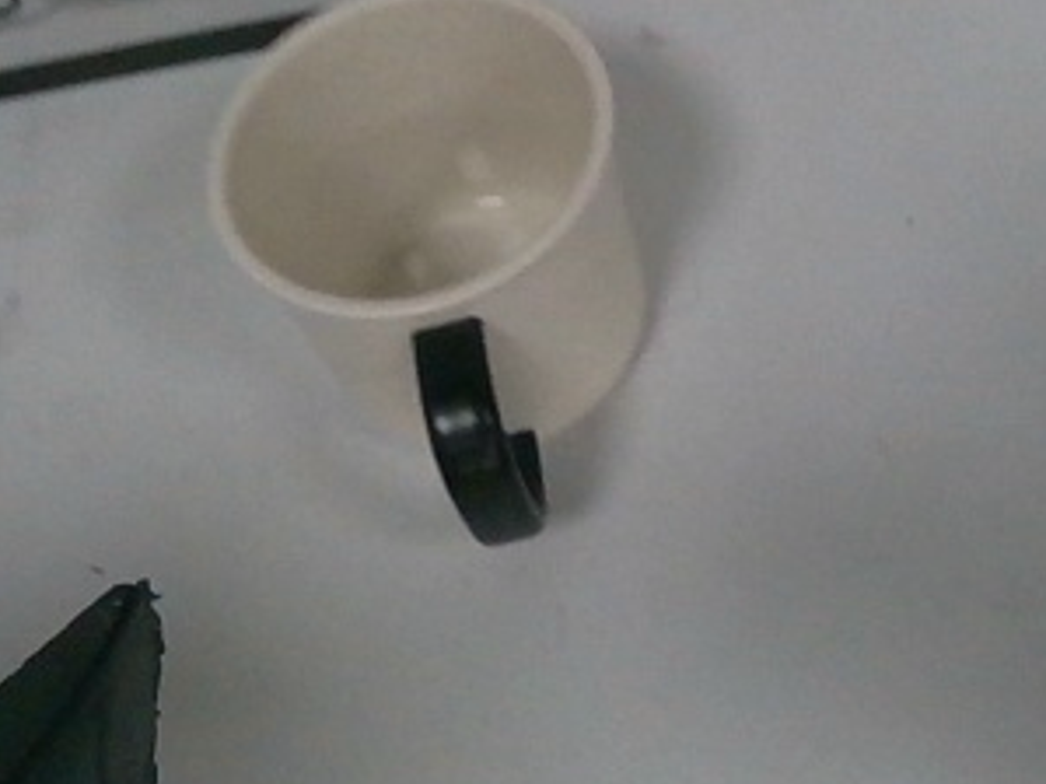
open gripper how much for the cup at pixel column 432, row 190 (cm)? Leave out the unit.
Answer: 11.7
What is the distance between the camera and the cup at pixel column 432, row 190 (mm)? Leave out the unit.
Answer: 405
